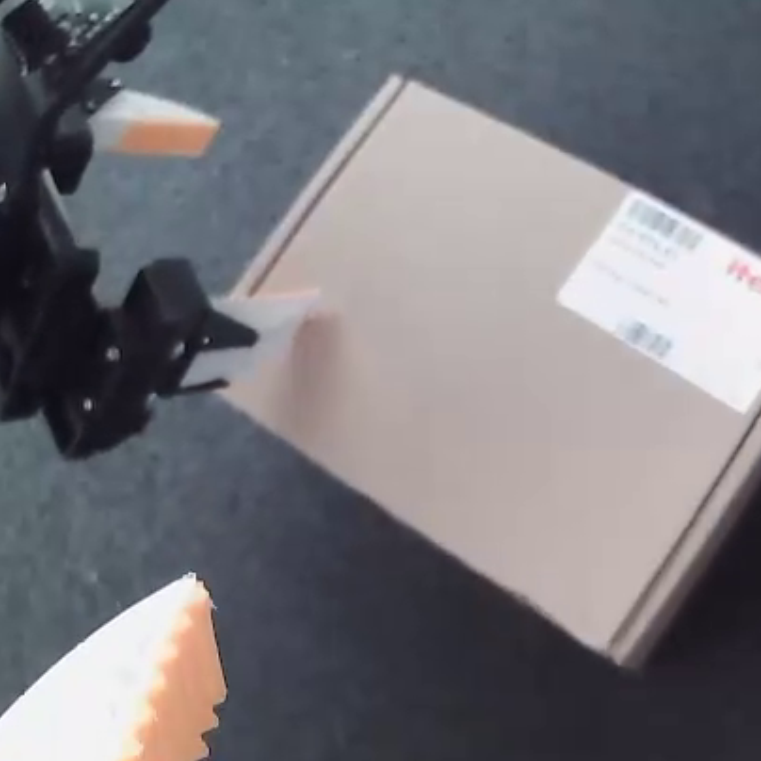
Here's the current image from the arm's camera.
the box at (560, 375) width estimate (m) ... 0.127
